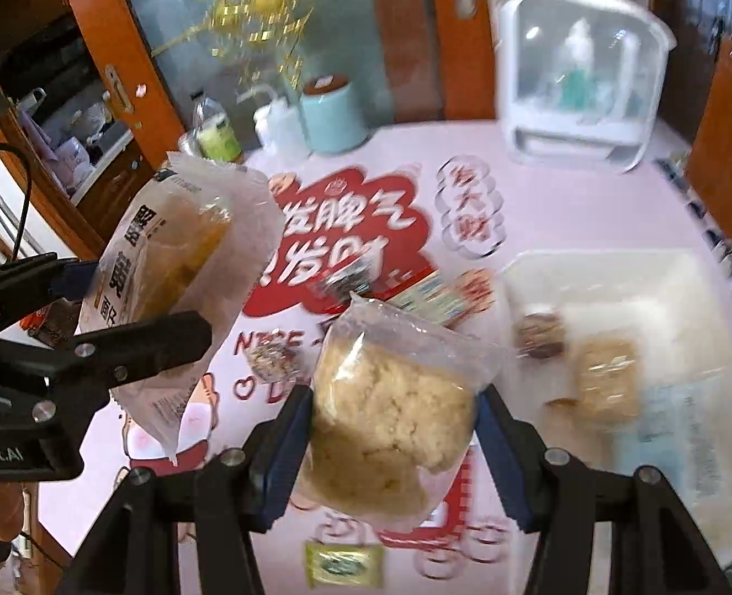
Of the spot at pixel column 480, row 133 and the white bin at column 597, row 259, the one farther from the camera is the spot at pixel column 480, row 133.
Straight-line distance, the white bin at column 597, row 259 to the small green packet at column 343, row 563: 36.4 centimetres.
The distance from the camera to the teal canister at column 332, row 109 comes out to 51.6 centimetres.
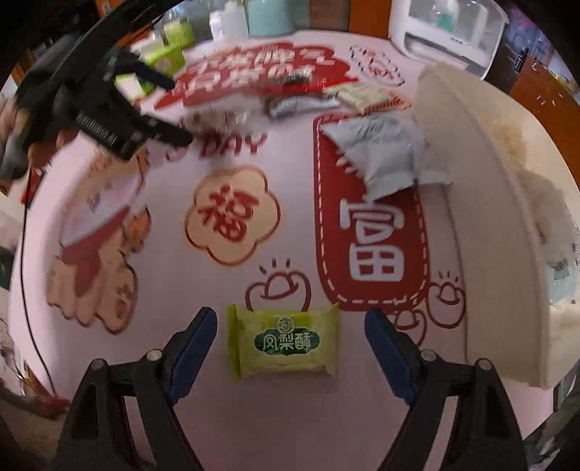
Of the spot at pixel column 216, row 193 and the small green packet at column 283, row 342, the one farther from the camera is the spot at pixel column 216, row 193.
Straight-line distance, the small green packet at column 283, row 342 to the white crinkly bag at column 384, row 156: 14.0 centimetres.
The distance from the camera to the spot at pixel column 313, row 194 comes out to 17.5 centimetres.
